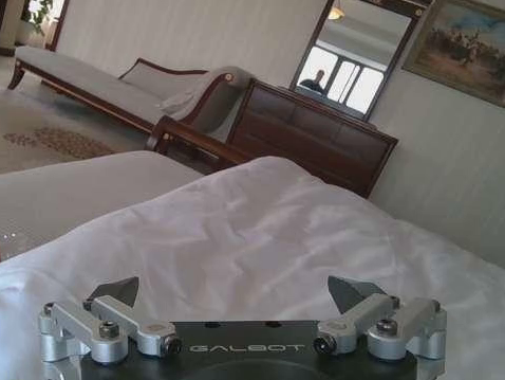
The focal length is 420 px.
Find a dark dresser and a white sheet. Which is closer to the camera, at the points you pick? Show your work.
Dark dresser: at (340, 147), depth ≈ 296.0 cm
White sheet: at (246, 241), depth ≈ 71.0 cm
Comparison: 71.0 < 296.0
Closer: white sheet
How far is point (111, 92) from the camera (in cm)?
317.3
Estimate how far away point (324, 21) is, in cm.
325.0
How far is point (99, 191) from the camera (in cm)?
114.5
